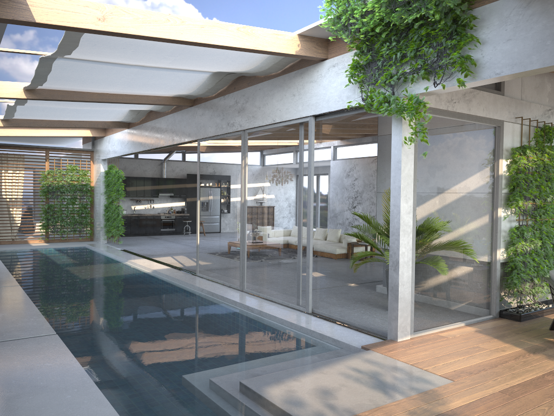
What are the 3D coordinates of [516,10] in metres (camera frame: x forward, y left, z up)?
(4.21, -2.10, 1.74)

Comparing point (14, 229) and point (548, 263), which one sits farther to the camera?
point (14, 229)

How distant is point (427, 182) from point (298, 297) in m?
2.47

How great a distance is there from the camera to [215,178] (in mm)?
8988

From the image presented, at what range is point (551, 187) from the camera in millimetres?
6898

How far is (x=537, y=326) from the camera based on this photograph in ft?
19.8

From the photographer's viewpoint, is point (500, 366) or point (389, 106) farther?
point (389, 106)

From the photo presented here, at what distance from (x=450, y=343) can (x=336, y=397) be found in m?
2.06

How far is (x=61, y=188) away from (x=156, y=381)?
12950 millimetres

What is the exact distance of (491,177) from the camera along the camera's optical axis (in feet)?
20.9

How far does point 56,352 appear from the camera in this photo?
15.9ft

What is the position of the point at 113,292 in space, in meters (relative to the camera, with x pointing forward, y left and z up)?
(8.19, 2.79, -1.45)

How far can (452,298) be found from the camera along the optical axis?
19.6ft

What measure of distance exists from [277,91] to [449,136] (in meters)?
2.69

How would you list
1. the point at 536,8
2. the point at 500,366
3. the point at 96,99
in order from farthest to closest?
the point at 96,99, the point at 500,366, the point at 536,8

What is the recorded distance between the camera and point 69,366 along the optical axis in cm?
445

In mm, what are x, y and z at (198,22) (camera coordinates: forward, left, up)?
(5274, 859, 2037)

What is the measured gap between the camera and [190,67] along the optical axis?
23.2 feet

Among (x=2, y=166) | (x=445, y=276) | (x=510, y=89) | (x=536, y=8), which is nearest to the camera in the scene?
(x=536, y=8)

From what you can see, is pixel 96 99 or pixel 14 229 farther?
pixel 14 229

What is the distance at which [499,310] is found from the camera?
21.6 ft

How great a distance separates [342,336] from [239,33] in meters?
3.72

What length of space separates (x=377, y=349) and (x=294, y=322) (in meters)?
1.42
